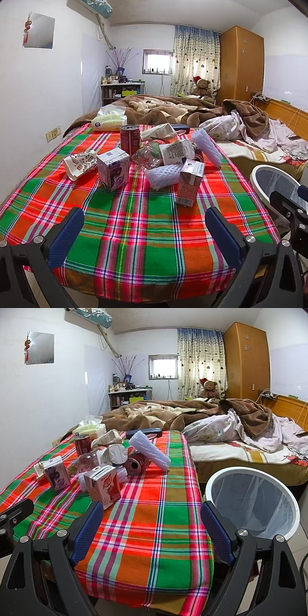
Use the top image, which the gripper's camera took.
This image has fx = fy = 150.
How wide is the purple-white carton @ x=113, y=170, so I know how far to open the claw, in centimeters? Close to 6.4 cm.
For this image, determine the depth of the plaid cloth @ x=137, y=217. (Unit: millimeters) Its depth is about 228 mm.
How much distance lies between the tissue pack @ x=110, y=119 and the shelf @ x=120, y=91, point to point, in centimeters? It comes to 216.5 cm.
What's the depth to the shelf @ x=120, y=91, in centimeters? I'd say 237.0 cm.
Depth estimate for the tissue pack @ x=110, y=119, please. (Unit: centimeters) About 55.8 cm from the camera.
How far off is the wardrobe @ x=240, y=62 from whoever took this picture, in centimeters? It's roughly 140.2 cm from the lens.
